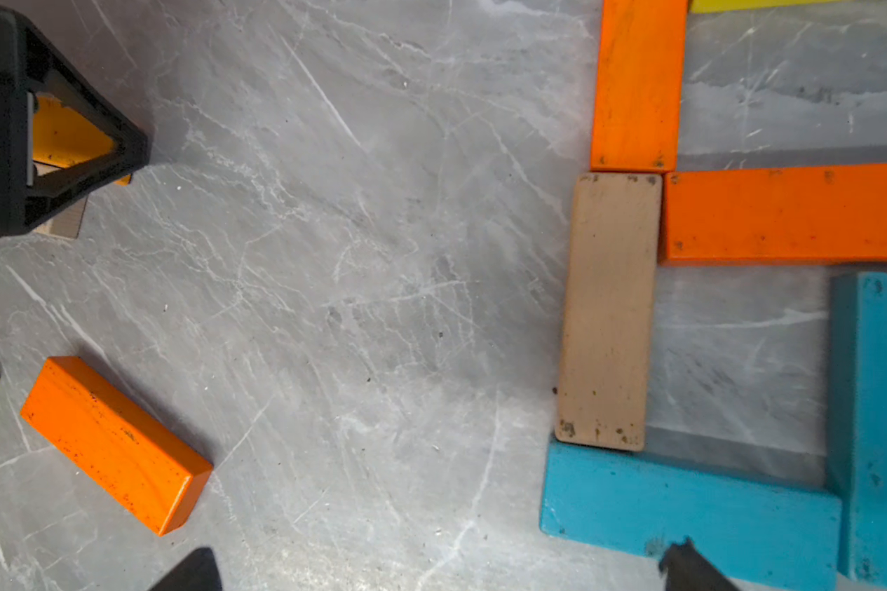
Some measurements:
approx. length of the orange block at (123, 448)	3.6 inches.
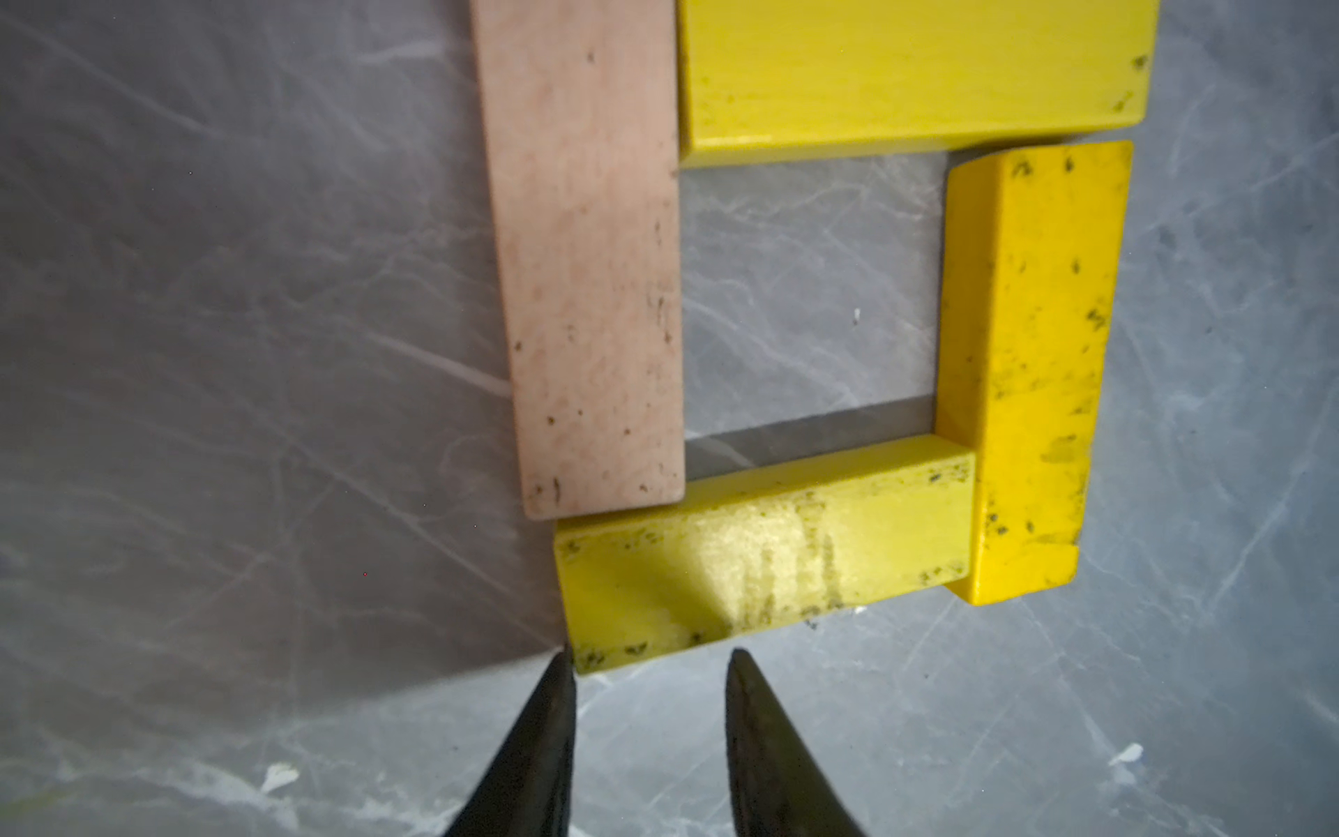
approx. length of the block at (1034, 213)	3.6 inches.
